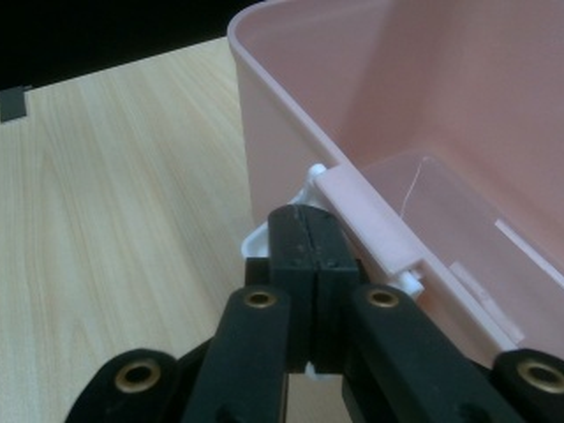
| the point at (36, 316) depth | 205 millimetres |
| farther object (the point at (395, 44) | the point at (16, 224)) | The point at (16, 224) |
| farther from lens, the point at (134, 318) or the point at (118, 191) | The point at (118, 191) |
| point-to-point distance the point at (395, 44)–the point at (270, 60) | 75 millimetres |
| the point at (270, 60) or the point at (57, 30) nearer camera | The point at (270, 60) |
